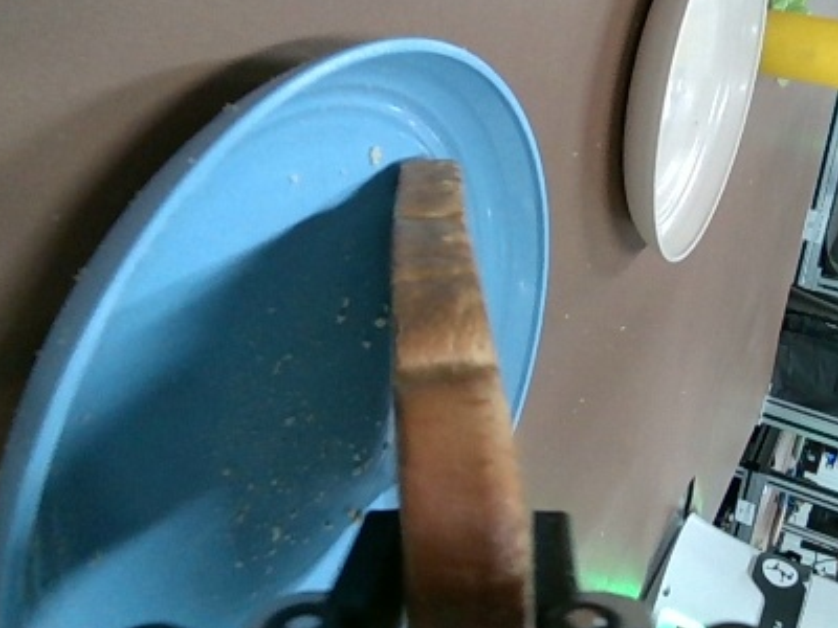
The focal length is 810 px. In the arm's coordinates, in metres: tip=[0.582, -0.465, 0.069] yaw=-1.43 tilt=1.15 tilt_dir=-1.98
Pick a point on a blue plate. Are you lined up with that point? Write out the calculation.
Blue plate: pixel (197, 459)
Going straight down, the gripper lands at: (208, 438)
Error right in the picture: about -0.005 m
Error up in the picture: about -0.003 m
Picture right, in the arm's axes = (cos(yaw), sin(yaw)) = (cos(-1.43), sin(-1.43)) = (0.140, -0.990)
Picture up, in the arm's axes = (-sin(yaw), cos(yaw)) = (0.990, 0.140)
Move = error right * picture right + error up * picture up = -0.005 * (0.140, -0.990) + (-0.003) * (0.990, 0.140) = (-0.004, 0.005) m
New position = tip + move = (0.582, -0.465) + (-0.004, 0.005) = (0.578, -0.460) m
Distance to move = sqrt((-0.004)^2 + 0.005^2) = 0.006 m
Lined up (within 0.02 m)? 0.006 < 0.02, so yes
